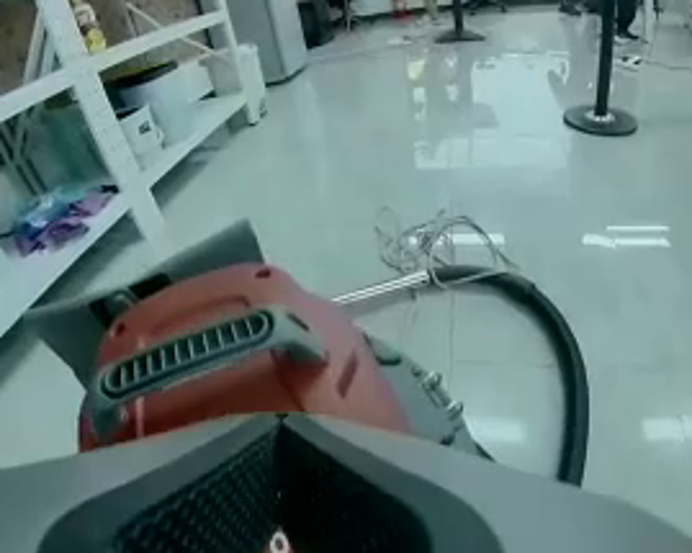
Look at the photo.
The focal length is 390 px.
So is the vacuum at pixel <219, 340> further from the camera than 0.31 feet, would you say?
Yes.
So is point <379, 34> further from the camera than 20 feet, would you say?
No.
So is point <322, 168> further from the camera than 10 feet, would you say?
No.
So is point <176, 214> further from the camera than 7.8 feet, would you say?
No.
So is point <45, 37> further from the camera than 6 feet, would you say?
No.
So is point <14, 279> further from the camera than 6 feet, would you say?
No.
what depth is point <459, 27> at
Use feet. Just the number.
8.7
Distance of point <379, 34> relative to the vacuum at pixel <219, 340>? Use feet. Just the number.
13.2
